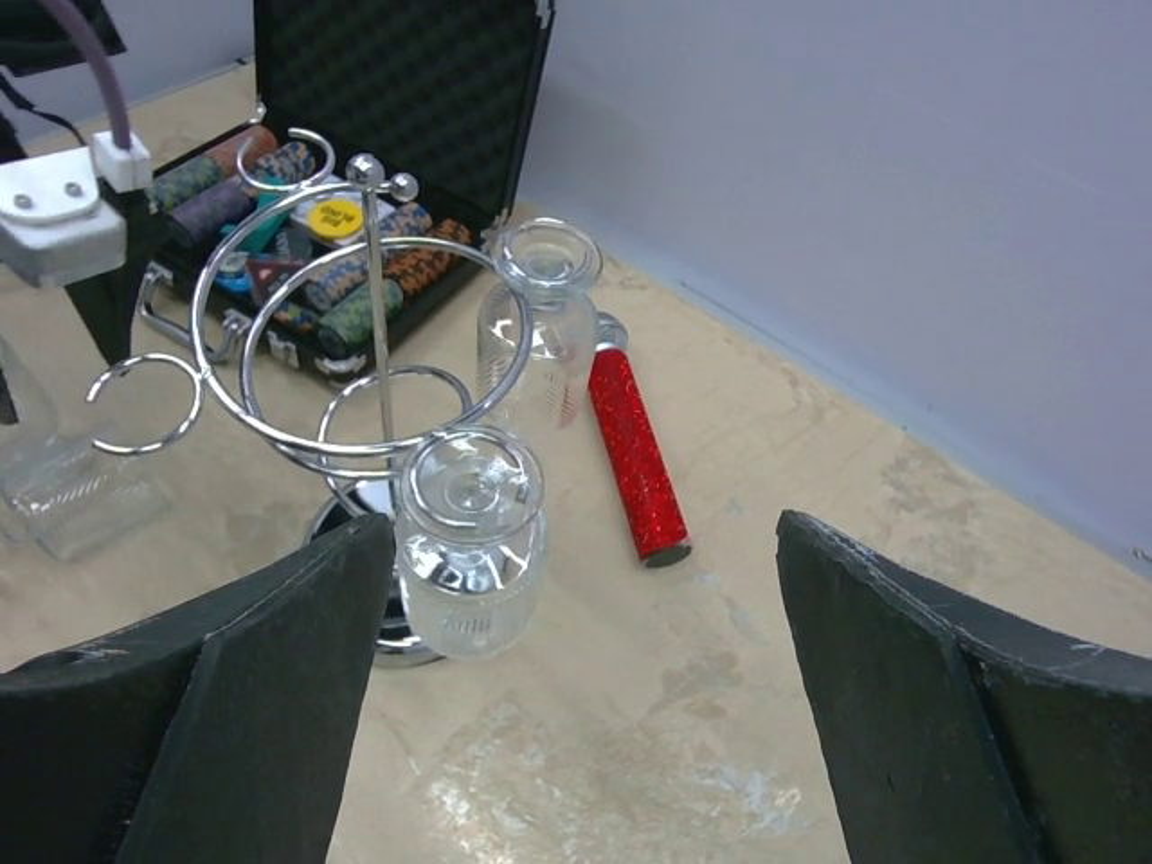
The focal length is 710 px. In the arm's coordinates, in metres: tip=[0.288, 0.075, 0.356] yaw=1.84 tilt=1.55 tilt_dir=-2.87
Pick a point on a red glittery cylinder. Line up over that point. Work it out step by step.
Red glittery cylinder: at (657, 526)
Spot straight below the gripper: (509, 828)
Offset right in the picture ≈ 0.091 m
Offset up in the picture ≈ 0.191 m
Picture right, in the arm's axes = (cos(yaw), sin(yaw)) = (cos(1.84), sin(1.84)) = (-0.266, 0.964)
Picture up, in the arm's axes = (-sin(yaw), cos(yaw)) = (-0.964, -0.266)
Move = offset right × picture right + offset up × picture up = 0.091 × (-0.266, 0.964) + 0.191 × (-0.964, -0.266) = (-0.208, 0.037) m
Goal = tip + move = (0.288, 0.075) + (-0.208, 0.037) = (0.080, 0.112) m
Length of the move = √((-0.208)² + 0.037²) = 0.211 m
Lined up already (within 0.02 m)? 0.211 ≥ 0.02, so no
